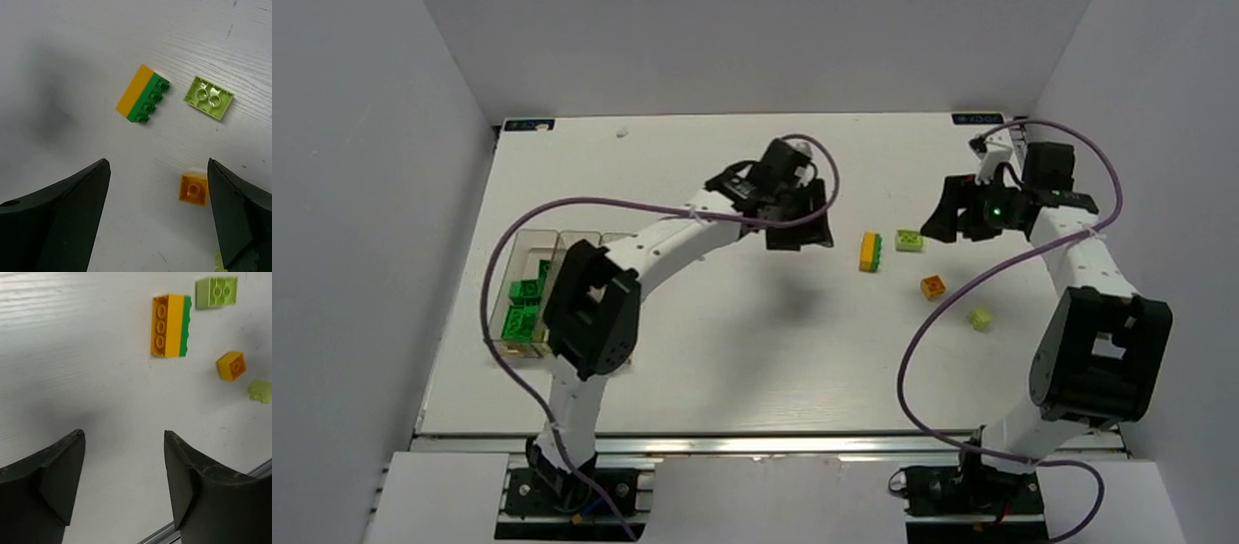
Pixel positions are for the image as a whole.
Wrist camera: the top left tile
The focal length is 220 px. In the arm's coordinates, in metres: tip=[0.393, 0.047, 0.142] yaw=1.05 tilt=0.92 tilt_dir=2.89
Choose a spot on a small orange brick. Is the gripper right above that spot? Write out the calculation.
Small orange brick: at (194, 189)
Going straight down, the gripper lands at: (198, 152)
Offset right in the image ≈ -0.001 m
Offset up in the image ≈ -0.041 m
Image right, in the arm's axes = (cos(yaw), sin(yaw)) = (cos(1.05), sin(1.05)) = (0.498, 0.867)
Image up, in the arm's axes = (-sin(yaw), cos(yaw)) = (-0.867, 0.498)
Move = offset right · image right + offset up · image up = -0.001 · (0.498, 0.867) + (-0.041) · (-0.867, 0.498) = (0.035, -0.021) m
Target = tip + move = (0.393, 0.047) + (0.035, -0.021) = (0.428, 0.026) m
Length of the move = √(0.035² + (-0.021)²) = 0.041 m
Lined up (within 0.02 m)? 0.041 ≥ 0.02, so no
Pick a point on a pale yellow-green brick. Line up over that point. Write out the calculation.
Pale yellow-green brick: at (209, 98)
Going straight down, the gripper lands at: (198, 152)
Offset right in the image ≈ 0.016 m
Offset up in the image ≈ 0.060 m
Image right, in the arm's axes = (cos(yaw), sin(yaw)) = (cos(1.05), sin(1.05)) = (0.498, 0.867)
Image up, in the arm's axes = (-sin(yaw), cos(yaw)) = (-0.867, 0.498)
Move = offset right · image right + offset up · image up = 0.016 · (0.498, 0.867) + 0.060 · (-0.867, 0.498) = (-0.044, 0.044) m
Target = tip + move = (0.393, 0.047) + (-0.044, 0.044) = (0.349, 0.091) m
Length of the move = √((-0.044)² + 0.044²) = 0.062 m
Already lined up (within 0.02 m)? 0.062 ≥ 0.02, so no
